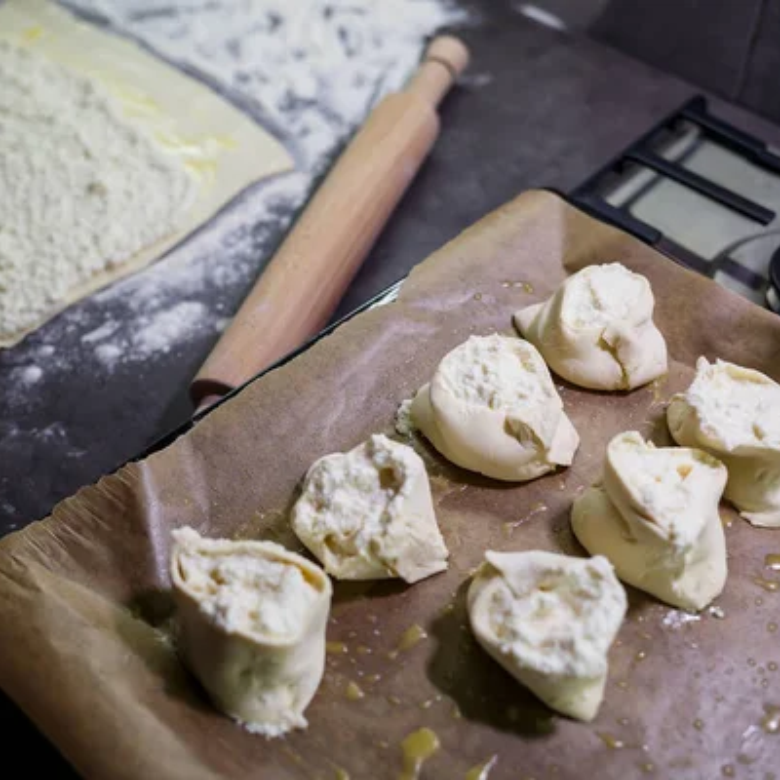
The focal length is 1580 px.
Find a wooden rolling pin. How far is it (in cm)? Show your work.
Location: (332, 229)
Opposite edges: (207, 404), (461, 41)
Size in the image = sqrt((461 - 207)**2 + (404 - 41)**2) = 443 px
Actual size ~ 27.8 cm
Depth = focal length * actual size / size in the image = 1580 * 27.8 / 443 = 99.2 cm
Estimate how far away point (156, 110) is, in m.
1.11
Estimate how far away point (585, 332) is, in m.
0.84
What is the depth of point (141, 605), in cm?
78.2
